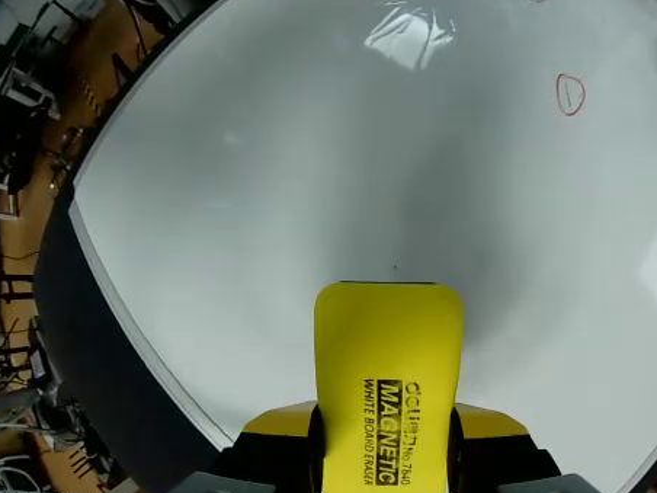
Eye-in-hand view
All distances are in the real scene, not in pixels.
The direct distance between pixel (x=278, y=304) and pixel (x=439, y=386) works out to 4.3 inches.
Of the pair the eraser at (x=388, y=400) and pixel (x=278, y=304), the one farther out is pixel (x=278, y=304).
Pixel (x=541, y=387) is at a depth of 5.2 inches.
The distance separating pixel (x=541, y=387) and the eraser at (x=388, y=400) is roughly 4.7 inches.
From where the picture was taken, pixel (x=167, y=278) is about 7.6 inches away.
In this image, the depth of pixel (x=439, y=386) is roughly 3.2 inches.
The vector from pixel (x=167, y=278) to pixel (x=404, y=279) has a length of 6.2 inches.
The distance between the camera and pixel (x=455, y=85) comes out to 6.4 inches.
